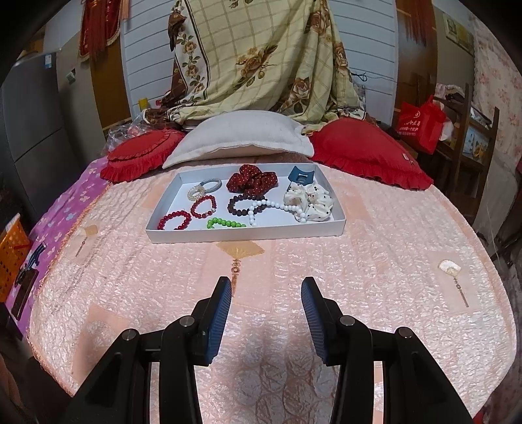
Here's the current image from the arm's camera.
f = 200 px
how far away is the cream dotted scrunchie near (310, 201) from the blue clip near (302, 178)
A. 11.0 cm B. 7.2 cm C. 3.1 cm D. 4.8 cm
A

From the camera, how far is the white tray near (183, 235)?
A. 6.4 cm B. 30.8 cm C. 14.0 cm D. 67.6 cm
B

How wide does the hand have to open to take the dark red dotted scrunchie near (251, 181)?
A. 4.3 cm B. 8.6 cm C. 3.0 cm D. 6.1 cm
B

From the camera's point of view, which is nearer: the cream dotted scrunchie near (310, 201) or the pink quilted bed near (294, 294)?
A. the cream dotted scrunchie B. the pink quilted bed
B

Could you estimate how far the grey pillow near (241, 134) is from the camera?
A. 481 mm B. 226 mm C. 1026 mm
A

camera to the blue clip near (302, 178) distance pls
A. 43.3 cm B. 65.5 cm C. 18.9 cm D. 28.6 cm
A

